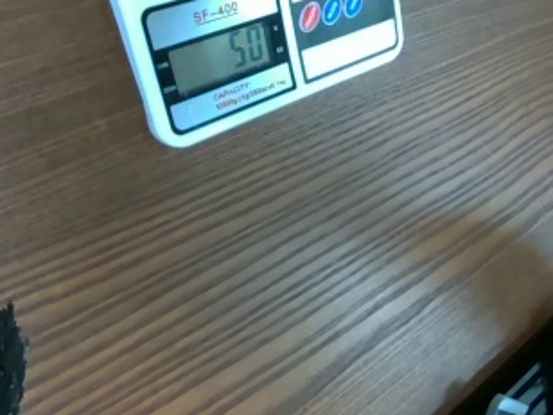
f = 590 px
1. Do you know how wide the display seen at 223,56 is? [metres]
about 0.020 m
